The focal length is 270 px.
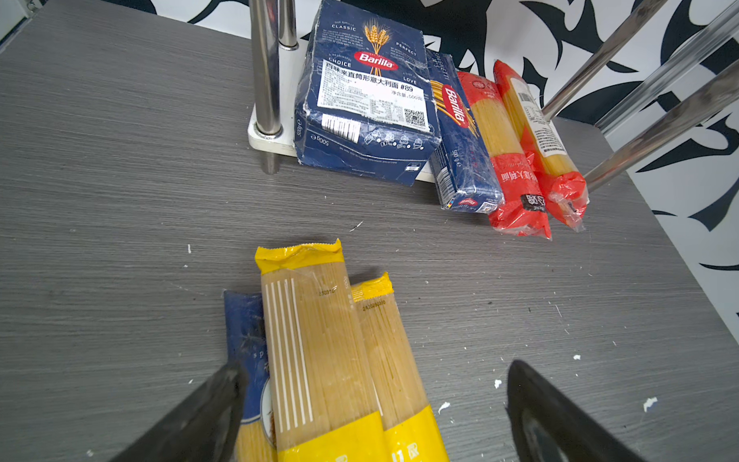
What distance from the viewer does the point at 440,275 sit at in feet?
1.18

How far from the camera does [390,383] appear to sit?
0.26 meters

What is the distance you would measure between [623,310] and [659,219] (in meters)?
0.37

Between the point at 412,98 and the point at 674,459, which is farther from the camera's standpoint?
the point at 674,459

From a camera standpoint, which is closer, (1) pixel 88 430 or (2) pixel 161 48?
(1) pixel 88 430

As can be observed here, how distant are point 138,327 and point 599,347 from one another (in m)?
0.55

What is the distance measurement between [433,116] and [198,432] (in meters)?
0.29

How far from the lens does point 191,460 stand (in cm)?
7.8

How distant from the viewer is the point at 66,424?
211 millimetres

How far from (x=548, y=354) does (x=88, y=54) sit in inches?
27.89

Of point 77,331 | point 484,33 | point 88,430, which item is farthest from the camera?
point 484,33

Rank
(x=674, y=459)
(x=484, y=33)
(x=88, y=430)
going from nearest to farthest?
(x=88, y=430) → (x=674, y=459) → (x=484, y=33)

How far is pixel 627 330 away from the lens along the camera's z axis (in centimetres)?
40.7

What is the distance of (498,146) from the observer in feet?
1.17

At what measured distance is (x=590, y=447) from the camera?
58 mm

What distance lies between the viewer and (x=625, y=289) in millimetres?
445

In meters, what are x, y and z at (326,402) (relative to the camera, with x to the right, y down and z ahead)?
(-0.034, 0.129, 0.223)

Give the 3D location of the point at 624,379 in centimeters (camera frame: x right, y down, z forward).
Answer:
(34.5, 18.9, 36.5)

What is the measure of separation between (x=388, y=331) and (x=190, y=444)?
0.22 metres

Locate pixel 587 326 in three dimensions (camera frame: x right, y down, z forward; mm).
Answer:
(315, 129, 389)

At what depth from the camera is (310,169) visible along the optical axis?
37.8 cm

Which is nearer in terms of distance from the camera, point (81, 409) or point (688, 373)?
point (81, 409)

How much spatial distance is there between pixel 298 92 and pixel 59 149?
270 millimetres
